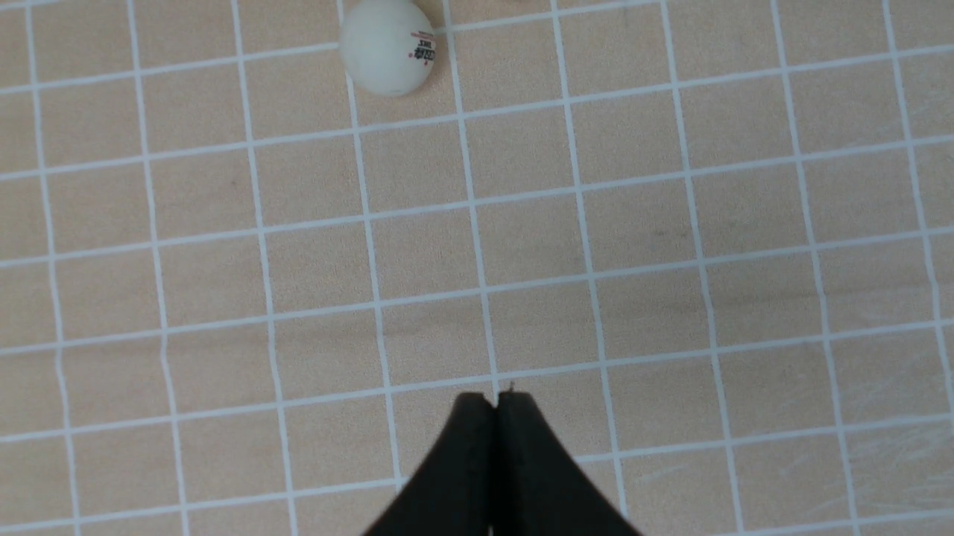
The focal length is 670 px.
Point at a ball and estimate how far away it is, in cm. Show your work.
Position in the image: (385, 43)
Edge pixels: (339, 48), (435, 48)
Apparent size = 435 - 339 = 96 px
Real size ≈ 3.9 cm
Depth = focal length * real size / apparent size = 670 * 3.9 / 96 = 27.2 cm
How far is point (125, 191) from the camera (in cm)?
30.5
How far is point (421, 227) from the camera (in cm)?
30.0
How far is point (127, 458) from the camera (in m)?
0.298
